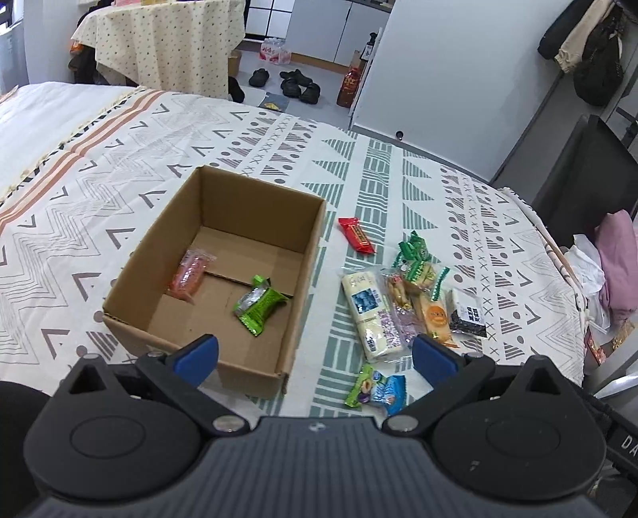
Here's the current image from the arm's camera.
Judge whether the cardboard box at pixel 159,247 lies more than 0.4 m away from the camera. no
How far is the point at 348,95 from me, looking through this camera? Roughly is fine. 166 cm
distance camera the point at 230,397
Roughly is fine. 26 cm
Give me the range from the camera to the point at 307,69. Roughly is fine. 210 cm
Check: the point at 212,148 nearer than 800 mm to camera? yes
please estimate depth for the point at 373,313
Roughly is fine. 32 cm
